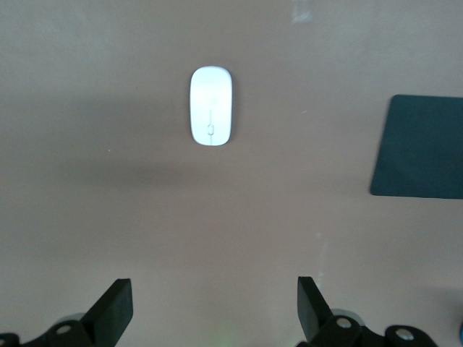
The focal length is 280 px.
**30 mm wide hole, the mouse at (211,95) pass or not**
no

